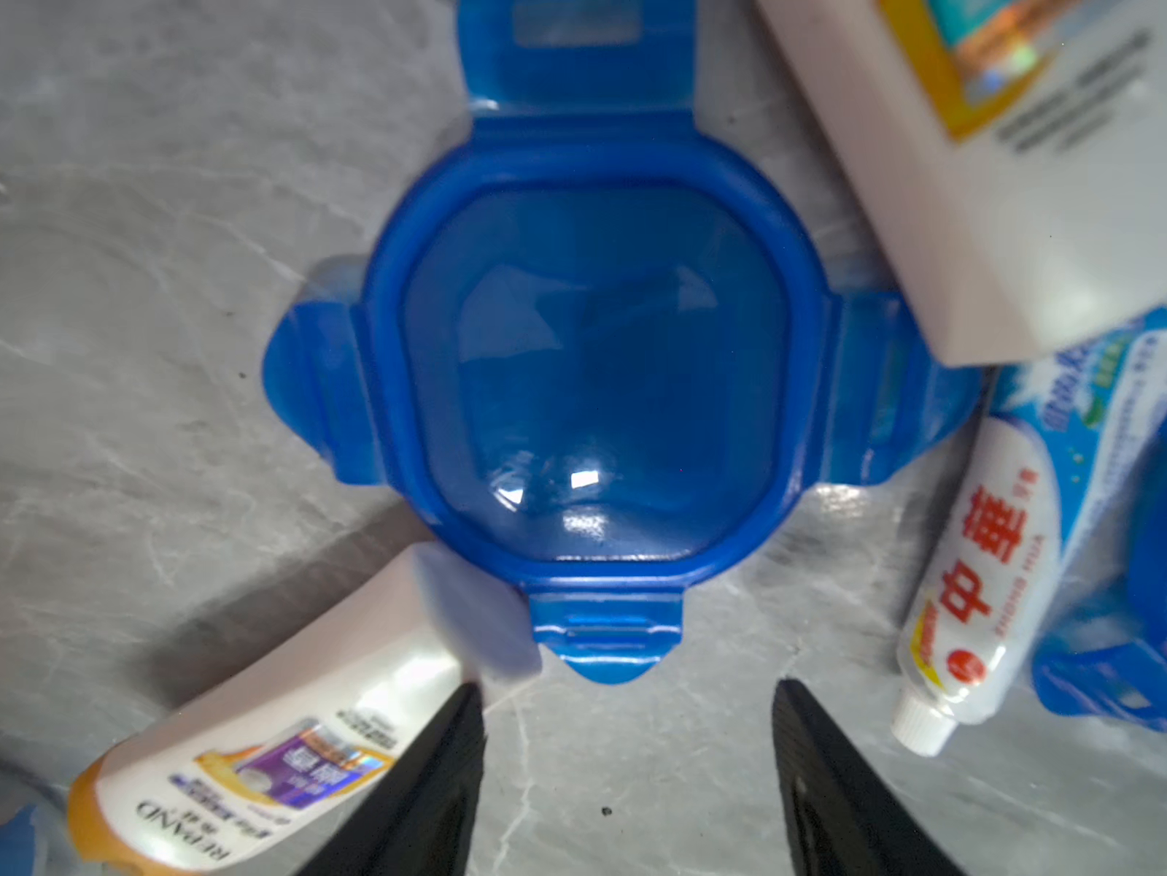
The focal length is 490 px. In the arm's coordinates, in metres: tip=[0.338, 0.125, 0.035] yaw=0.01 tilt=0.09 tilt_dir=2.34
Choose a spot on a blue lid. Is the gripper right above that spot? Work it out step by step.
Blue lid: pixel (595, 363)
Spot straight below the gripper: (638, 628)
Gap right in the image: about -0.009 m
Gap up in the image: about 0.057 m
Image right, in the arm's axes = (cos(yaw), sin(yaw)) = (cos(0.01), sin(0.01)) = (1.000, 0.010)
Image up, in the arm's axes = (-sin(yaw), cos(yaw)) = (-0.010, 1.000)
Move = gap right * image right + gap up * image up = -0.009 * (1.000, 0.010) + 0.057 * (-0.010, 1.000) = (-0.010, 0.057) m
New position = tip + move = (0.338, 0.125) + (-0.010, 0.057) = (0.328, 0.182) m
Distance to move = sqrt((-0.010)^2 + 0.057^2) = 0.058 m
Lined up (within 0.02 m)? 0.058 >= 0.02, so no
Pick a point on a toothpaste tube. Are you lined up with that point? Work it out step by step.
Toothpaste tube: pixel (990, 562)
Spot straight below the gripper: (638, 628)
Gap right in the image: about 0.064 m
Gap up in the image: about 0.027 m
Image right, in the arm's axes = (cos(yaw), sin(yaw)) = (cos(0.01), sin(0.01)) = (1.000, 0.010)
Image up, in the arm's axes = (-sin(yaw), cos(yaw)) = (-0.010, 1.000)
Move = gap right * image right + gap up * image up = 0.064 * (1.000, 0.010) + 0.027 * (-0.010, 1.000) = (0.064, 0.028) m
New position = tip + move = (0.338, 0.125) + (0.064, 0.028) = (0.402, 0.153) m
Distance to move = sqrt(0.064^2 + 0.028^2) = 0.070 m
Lined up (within 0.02 m)? 0.070 >= 0.02, so no
